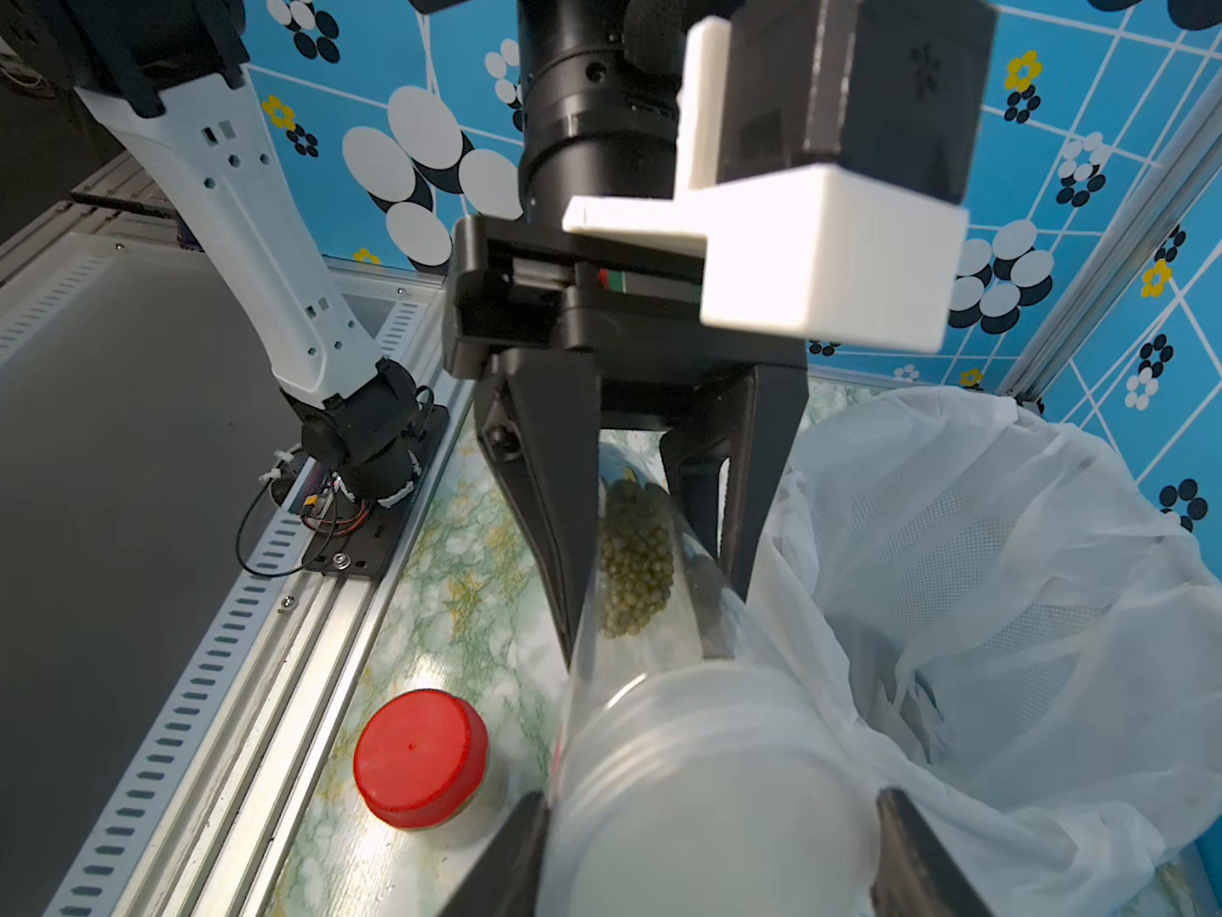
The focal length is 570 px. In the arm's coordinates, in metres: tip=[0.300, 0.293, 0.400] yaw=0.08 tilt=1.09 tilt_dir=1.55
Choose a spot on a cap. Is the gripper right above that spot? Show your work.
Cap: at (425, 739)
Going straight down, the gripper lands at: (695, 824)
Error right in the image ≈ -0.116 m
Error up in the image ≈ 0.076 m
Image right, in the arm's axes = (cos(yaw), sin(yaw)) = (cos(0.08), sin(0.08)) = (0.997, 0.080)
Image up, in the arm's axes = (-sin(yaw), cos(yaw)) = (-0.080, 0.997)
Move = error right · image right + error up · image up = -0.116 · (0.997, 0.080) + 0.076 · (-0.080, 0.997) = (-0.122, 0.066) m
New position = tip + move = (0.300, 0.293) + (-0.122, 0.066) = (0.178, 0.359) m
Length of the move = √((-0.122)² + 0.066²) = 0.139 m
Lined up (within 0.02 m)? 0.139 ≥ 0.02, so no
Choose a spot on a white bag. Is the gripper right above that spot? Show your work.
White bag: at (975, 569)
Going straight down, the gripper lands at: (695, 824)
Error right in the image ≈ 0.241 m
Error up in the image ≈ 0.183 m
Image right, in the arm's axes = (cos(yaw), sin(yaw)) = (cos(0.08), sin(0.08)) = (0.997, 0.080)
Image up, in the arm's axes = (-sin(yaw), cos(yaw)) = (-0.080, 0.997)
Move = error right · image right + error up · image up = 0.241 · (0.997, 0.080) + 0.183 · (-0.080, 0.997) = (0.226, 0.202) m
New position = tip + move = (0.300, 0.293) + (0.226, 0.202) = (0.526, 0.495) m
Length of the move = √(0.226² + 0.202²) = 0.303 m
Lined up (within 0.02 m)? 0.303 ≥ 0.02, so no
